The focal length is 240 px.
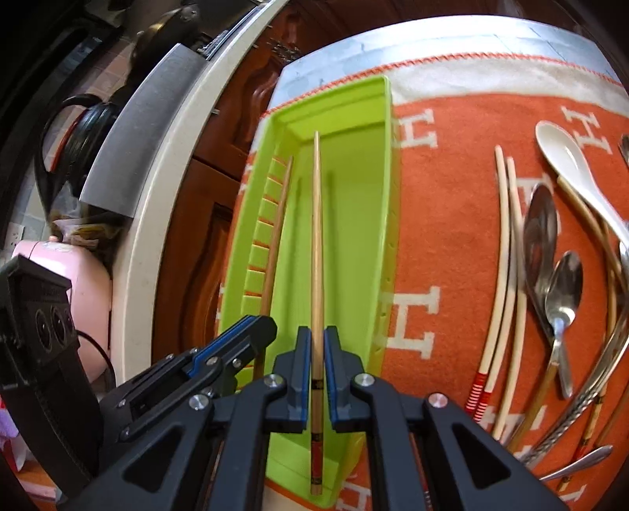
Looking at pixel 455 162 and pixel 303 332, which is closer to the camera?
pixel 303 332

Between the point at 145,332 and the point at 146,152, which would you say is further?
the point at 146,152

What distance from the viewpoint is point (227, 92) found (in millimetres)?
310

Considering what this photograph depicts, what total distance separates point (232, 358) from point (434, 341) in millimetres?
116

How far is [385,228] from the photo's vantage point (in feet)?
0.364

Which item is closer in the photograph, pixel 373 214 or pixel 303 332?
pixel 303 332

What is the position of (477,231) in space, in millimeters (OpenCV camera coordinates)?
(101, -25, 124)

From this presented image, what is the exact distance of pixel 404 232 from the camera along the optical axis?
0.153m

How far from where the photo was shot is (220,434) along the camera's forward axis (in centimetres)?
6.2

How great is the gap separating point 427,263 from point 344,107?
13.9cm

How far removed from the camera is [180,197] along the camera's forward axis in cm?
27.6

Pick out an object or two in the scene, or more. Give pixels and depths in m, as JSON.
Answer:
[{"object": "paler chopstick", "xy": [317, 252], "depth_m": 0.140}]

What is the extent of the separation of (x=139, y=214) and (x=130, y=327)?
134 mm

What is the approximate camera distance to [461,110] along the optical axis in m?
0.136

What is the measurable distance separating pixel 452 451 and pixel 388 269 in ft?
0.318

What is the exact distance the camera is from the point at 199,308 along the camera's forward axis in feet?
1.030

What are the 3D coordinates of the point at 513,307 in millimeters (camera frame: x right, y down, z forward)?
(113, 21, 102)

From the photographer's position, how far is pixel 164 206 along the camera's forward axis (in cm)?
24.1
